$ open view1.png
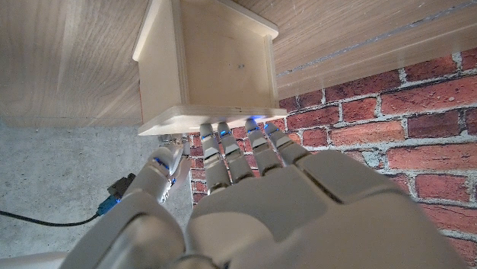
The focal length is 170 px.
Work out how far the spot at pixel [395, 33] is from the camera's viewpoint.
11 inches.
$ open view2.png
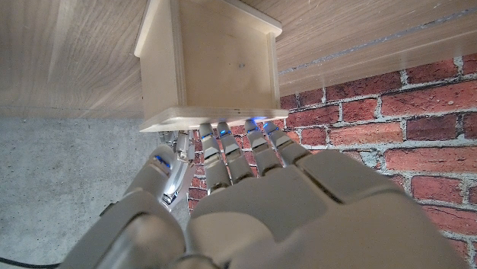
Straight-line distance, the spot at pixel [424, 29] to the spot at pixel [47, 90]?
29 inches.
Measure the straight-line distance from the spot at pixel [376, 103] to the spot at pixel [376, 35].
12 inches.
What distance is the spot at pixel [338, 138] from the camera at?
22 inches.
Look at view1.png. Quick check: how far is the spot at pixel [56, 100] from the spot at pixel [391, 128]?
35 inches.
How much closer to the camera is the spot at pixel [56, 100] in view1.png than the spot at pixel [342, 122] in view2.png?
6 inches.
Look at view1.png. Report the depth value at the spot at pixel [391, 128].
19 inches.
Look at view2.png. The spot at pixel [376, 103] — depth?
20 inches.
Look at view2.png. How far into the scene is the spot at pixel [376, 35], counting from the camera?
10 inches.
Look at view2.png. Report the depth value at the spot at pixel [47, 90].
15 inches.
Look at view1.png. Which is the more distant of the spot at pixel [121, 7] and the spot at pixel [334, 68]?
The spot at pixel [334, 68].
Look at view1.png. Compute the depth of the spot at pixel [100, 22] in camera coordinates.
7 inches.
